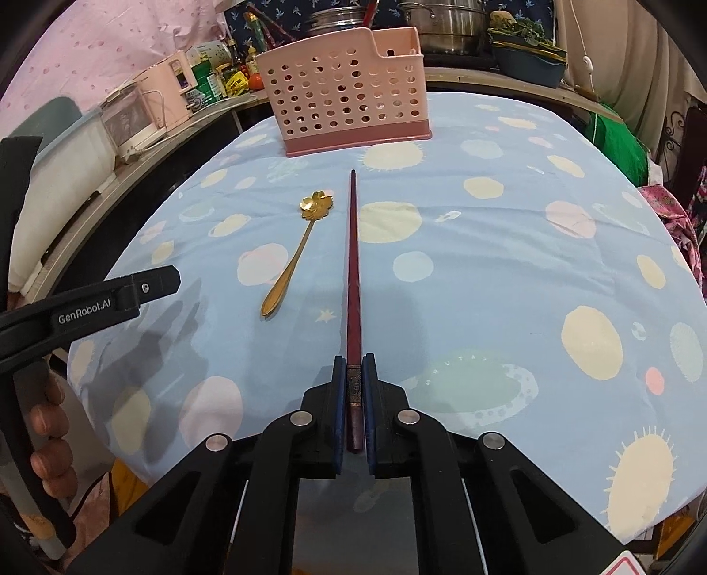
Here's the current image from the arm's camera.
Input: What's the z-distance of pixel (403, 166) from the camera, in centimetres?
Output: 23.9 centimetres.
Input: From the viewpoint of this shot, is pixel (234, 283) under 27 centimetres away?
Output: Yes.
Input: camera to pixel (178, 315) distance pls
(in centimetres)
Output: 17.9 centimetres.
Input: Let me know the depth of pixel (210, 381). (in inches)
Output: 5.5 inches.
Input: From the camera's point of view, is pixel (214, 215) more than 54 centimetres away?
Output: No.
